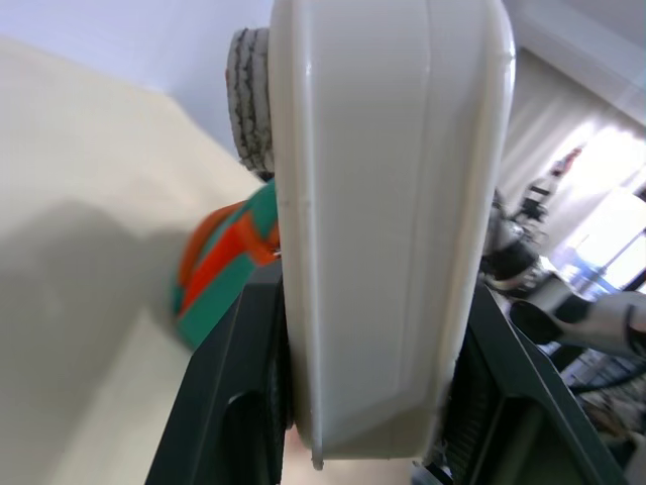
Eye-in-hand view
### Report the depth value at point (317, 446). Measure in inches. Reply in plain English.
Point (317, 446) is at a depth of 3 in.

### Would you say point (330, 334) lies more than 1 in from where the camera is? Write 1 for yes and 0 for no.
1

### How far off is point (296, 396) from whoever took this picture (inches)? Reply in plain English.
Seen from the camera, point (296, 396) lies at a depth of 3 in.

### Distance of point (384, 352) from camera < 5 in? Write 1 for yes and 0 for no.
1

